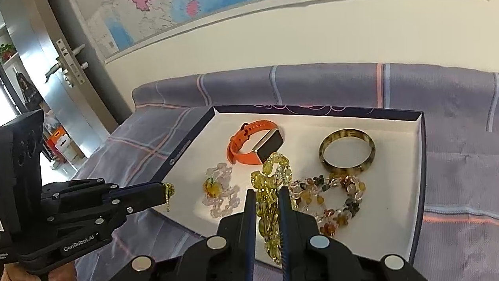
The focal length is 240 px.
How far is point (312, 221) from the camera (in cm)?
9.4
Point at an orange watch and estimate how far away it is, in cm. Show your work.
Pixel: (271, 142)
Edges: (229, 142), (282, 142)
Span in pixels = 282 − 229 = 53 px
Actual span ≈ 6.9 cm
Depth = focal length × actual span ÷ span in pixels = 240 × 6.9 ÷ 53 = 31.2 cm
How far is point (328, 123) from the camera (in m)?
0.28
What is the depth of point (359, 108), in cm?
25.7
